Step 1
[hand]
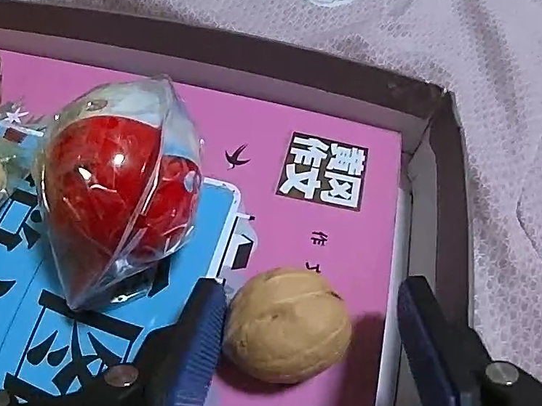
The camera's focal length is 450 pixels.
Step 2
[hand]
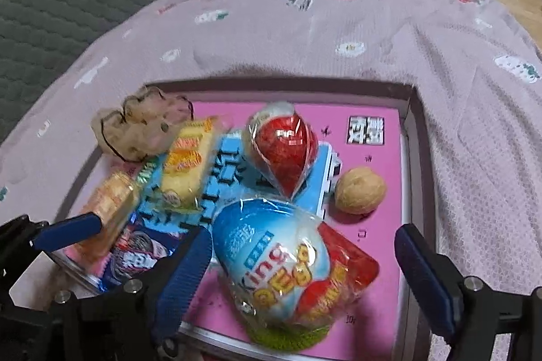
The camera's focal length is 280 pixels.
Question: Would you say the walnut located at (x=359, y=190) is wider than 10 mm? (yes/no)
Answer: Yes.

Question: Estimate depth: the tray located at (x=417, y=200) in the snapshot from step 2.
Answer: The camera is 178 mm from the tray located at (x=417, y=200) in the snapshot from step 2.

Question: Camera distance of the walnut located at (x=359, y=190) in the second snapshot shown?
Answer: Around 170 mm.

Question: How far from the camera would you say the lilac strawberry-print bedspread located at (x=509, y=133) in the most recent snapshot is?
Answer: Approximately 212 mm.

